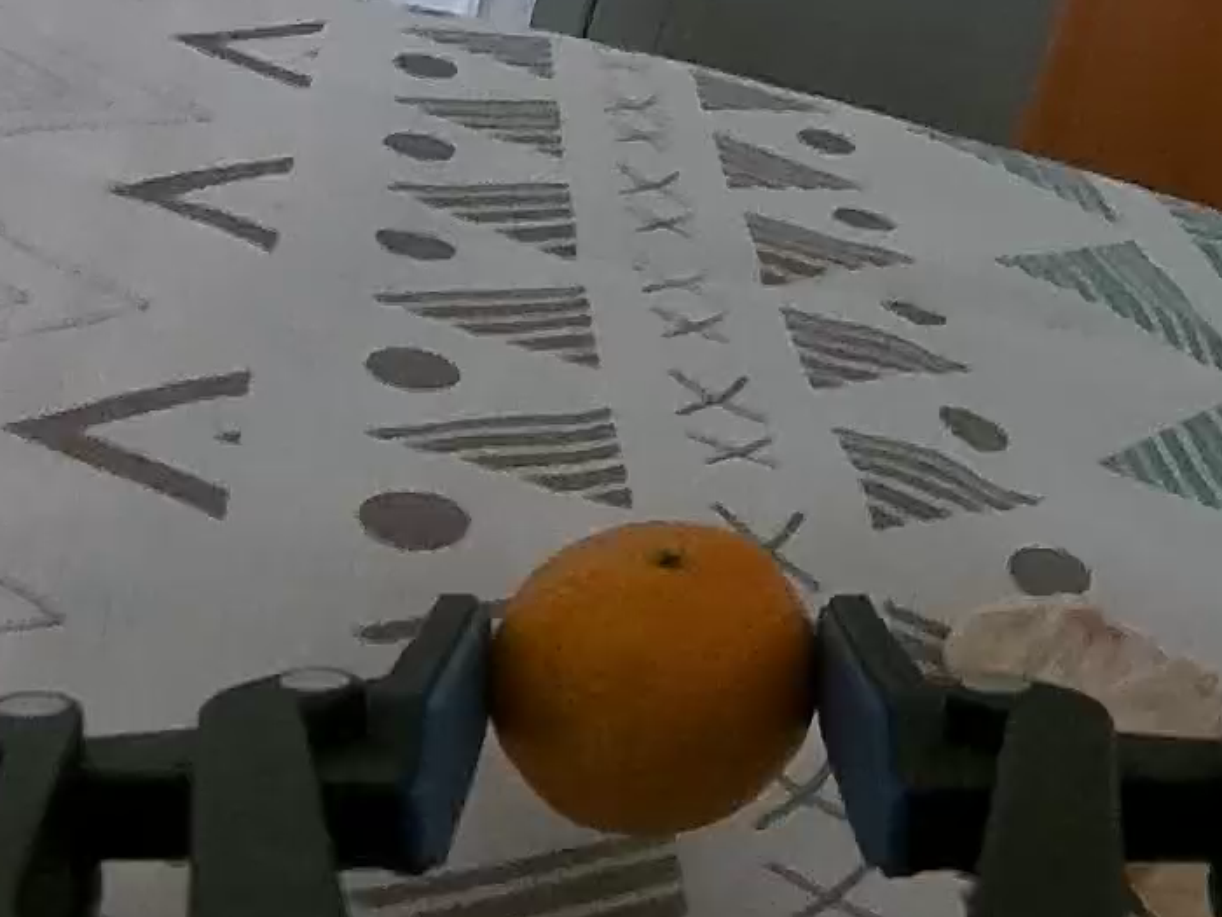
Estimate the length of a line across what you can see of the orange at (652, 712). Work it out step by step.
Physical size: about 3.4 cm
Endpoints: (652, 524), (652, 834)
Size in the image = 834 - 524 = 310 px
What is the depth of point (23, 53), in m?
0.323
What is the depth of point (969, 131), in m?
1.791
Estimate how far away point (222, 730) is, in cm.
9.1
